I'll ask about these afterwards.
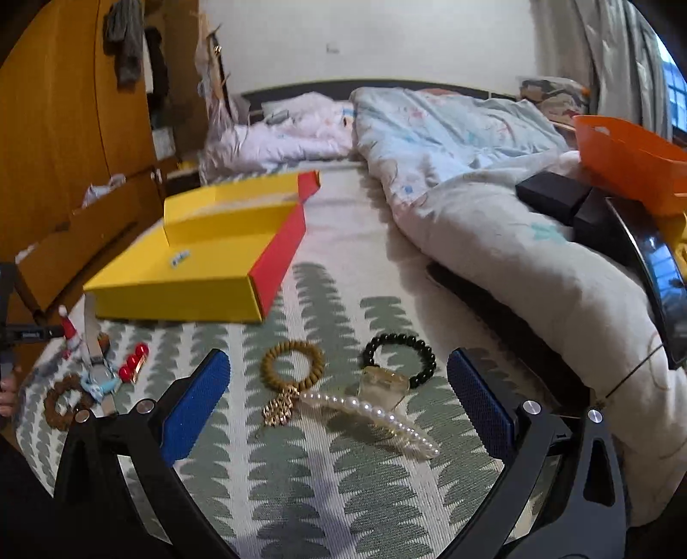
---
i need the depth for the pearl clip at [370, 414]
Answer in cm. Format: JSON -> {"estimate_cm": 15.8}
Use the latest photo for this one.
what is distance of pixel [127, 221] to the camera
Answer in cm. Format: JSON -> {"estimate_cm": 102.1}
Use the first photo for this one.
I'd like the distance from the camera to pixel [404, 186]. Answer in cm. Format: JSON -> {"estimate_cm": 47.7}
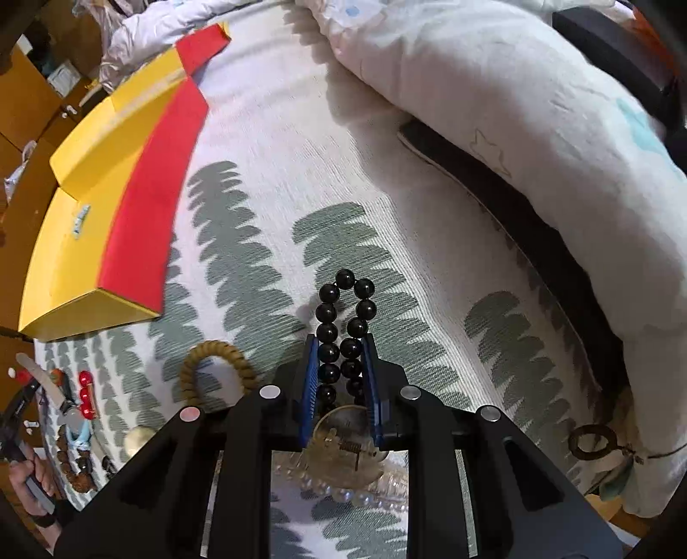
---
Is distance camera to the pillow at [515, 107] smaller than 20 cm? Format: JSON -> {"estimate": true}
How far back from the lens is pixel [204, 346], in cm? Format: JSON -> {"estimate_cm": 14.3}
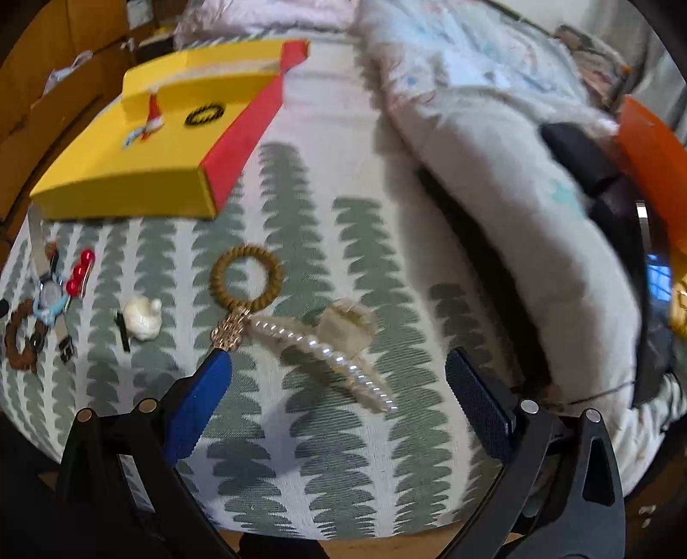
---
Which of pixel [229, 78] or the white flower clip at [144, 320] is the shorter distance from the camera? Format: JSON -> {"estimate": "white flower clip at [144, 320]"}
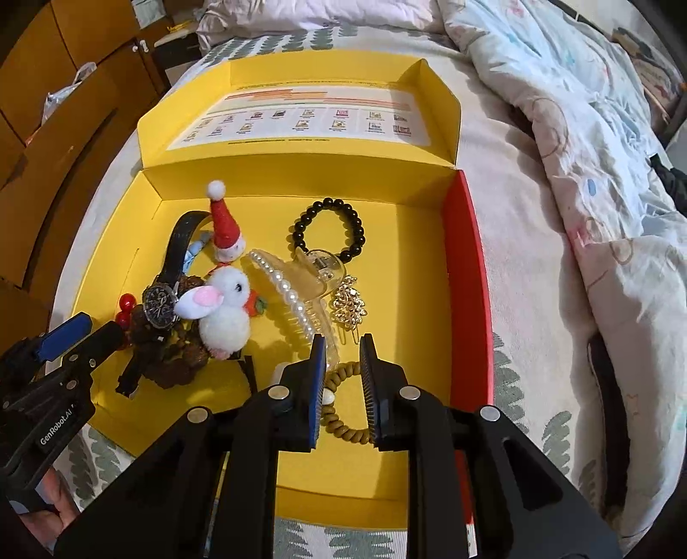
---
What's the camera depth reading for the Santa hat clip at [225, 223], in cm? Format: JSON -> {"estimate_cm": 18.7}
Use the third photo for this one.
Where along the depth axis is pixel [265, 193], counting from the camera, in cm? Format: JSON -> {"estimate_cm": 23.4}
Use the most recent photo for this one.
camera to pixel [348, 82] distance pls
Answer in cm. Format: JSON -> {"estimate_cm": 32.1}
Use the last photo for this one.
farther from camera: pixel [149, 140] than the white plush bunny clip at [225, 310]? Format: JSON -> {"estimate": true}
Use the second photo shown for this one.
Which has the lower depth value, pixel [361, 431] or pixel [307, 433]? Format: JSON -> {"estimate": "pixel [307, 433]"}
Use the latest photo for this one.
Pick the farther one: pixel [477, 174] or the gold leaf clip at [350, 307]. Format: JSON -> {"estimate": "pixel [477, 174]"}
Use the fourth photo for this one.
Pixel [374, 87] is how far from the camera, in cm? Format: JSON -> {"estimate_cm": 30.7}
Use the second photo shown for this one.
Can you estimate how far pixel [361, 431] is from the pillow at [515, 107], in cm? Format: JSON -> {"estimate_cm": 16.0}
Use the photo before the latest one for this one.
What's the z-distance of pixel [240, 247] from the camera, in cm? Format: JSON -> {"estimate_cm": 20.0}
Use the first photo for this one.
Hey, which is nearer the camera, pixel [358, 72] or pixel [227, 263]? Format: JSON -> {"estimate": "pixel [227, 263]"}
